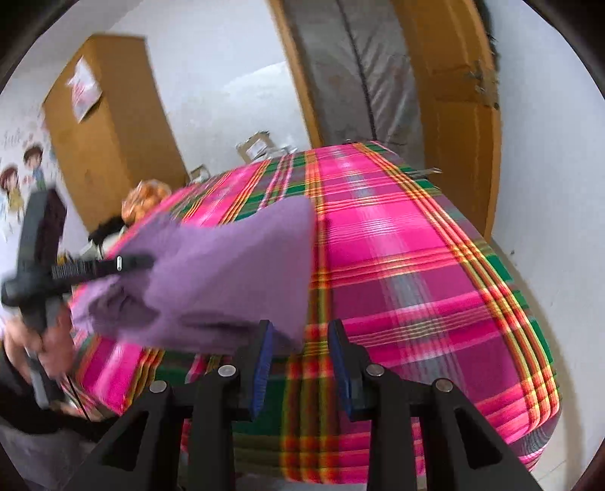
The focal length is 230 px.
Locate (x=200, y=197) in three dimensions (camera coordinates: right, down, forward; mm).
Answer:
(-268, -183, 566)

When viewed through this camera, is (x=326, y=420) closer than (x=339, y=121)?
Yes

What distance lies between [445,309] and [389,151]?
53.4 centimetres

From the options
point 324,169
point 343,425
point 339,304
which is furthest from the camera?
point 324,169

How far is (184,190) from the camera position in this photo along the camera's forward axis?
77.2 centimetres

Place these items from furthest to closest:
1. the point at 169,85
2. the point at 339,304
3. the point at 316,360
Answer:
1. the point at 169,85
2. the point at 339,304
3. the point at 316,360

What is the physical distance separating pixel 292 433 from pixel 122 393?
0.157 metres

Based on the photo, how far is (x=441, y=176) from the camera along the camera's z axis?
3.805 feet

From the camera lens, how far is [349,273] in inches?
7.83

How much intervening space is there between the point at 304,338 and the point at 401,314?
0.070m

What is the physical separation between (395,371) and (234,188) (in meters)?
0.536

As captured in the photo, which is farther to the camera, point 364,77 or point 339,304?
point 364,77

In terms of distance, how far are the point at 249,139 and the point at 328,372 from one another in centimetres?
155.5

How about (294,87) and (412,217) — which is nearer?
(412,217)

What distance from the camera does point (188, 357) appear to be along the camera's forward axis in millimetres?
161

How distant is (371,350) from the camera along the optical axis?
0.446 ft

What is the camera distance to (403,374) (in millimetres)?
115

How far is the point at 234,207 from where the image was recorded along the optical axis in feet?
1.370

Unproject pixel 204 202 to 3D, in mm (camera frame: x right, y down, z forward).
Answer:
(-229, -152, 511)

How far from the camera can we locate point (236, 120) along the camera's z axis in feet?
4.212

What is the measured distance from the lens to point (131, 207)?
0.867 meters

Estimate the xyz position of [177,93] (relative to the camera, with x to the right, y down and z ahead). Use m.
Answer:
(-0.871, -1.229, 1.135)

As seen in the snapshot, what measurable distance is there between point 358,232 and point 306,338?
0.140 meters
